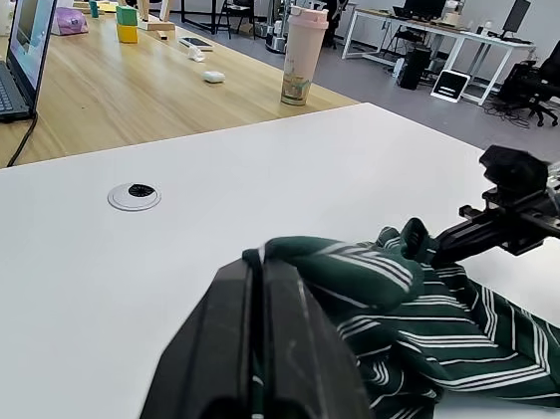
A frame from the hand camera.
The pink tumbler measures 0.072 m across.
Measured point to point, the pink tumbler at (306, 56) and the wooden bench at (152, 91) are 0.337 m apart.
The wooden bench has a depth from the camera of 0.638 m.
